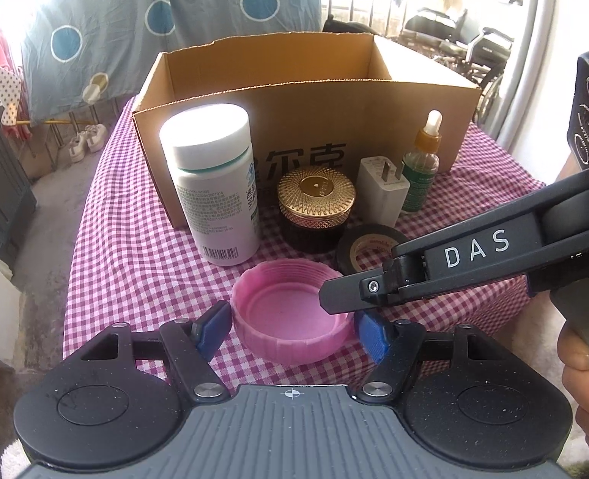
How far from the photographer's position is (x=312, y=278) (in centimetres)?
16.0

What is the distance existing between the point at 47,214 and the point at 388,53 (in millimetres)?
1312

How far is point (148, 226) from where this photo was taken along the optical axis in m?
0.23

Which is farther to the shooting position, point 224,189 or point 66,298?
point 66,298

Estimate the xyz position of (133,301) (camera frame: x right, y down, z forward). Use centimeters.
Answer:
(-11.8, 4.5, 18.3)

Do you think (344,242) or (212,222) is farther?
(344,242)

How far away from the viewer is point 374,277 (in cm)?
10.3

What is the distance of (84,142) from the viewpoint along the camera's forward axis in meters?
1.13

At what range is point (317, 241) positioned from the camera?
20.3cm

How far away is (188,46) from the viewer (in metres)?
1.16

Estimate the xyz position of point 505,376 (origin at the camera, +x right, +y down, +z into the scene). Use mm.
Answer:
(57, 37, 55)

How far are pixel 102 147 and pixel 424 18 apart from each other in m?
1.82

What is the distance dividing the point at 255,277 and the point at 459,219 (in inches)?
8.06

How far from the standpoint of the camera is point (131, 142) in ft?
1.06

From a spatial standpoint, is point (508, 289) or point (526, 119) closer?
point (508, 289)

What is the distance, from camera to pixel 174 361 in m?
0.07

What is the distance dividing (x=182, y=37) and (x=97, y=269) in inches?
56.82

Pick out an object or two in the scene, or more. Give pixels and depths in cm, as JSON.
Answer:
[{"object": "pink cap", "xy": [291, 321], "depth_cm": 14.5}, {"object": "checked worktop", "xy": [141, 256], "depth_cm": 20.8}]
